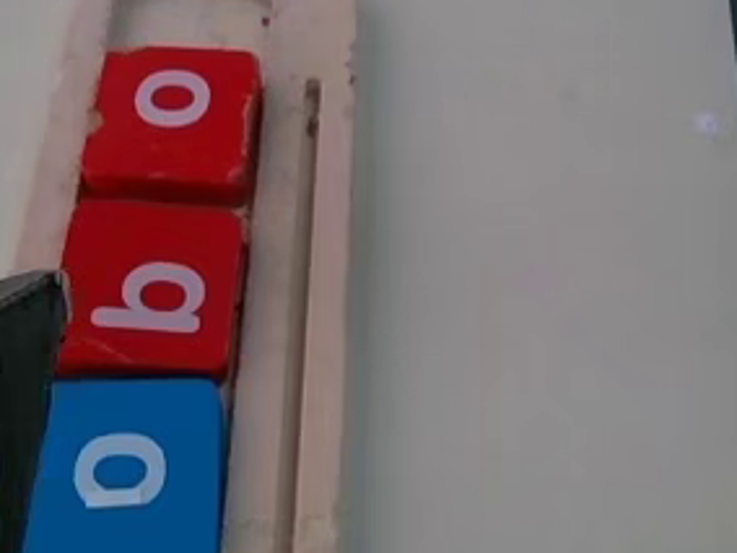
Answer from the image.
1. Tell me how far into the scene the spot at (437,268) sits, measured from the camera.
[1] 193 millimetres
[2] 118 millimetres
[1]
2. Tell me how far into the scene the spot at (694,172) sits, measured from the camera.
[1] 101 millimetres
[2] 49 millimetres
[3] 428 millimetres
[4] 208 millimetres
[4]
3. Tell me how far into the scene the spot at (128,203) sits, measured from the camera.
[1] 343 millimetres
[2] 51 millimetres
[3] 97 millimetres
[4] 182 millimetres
[4]
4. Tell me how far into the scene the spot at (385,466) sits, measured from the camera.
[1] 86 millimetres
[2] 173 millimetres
[2]
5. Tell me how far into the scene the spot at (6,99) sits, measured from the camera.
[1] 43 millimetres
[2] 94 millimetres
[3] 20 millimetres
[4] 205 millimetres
[4]
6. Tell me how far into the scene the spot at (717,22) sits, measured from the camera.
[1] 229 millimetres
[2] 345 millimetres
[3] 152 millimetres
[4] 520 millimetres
[1]
